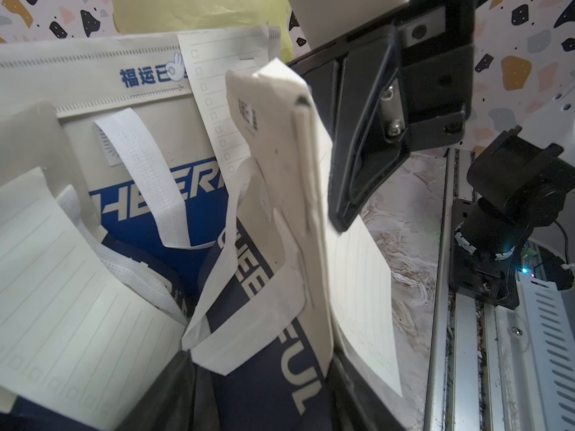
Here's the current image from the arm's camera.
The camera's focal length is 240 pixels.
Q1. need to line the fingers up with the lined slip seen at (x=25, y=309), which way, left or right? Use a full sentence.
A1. In this image, the lined slip seen at (x=25, y=309) sits on the gripper's left.

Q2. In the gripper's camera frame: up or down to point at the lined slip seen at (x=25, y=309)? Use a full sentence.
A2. Pointing the TCP at the lined slip seen at (x=25, y=309) means moving it in the image up.

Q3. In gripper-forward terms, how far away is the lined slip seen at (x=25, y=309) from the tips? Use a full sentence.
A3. Measured along the approach axis, the fingertips are short of the lined slip seen at (x=25, y=309) by 1.3cm.

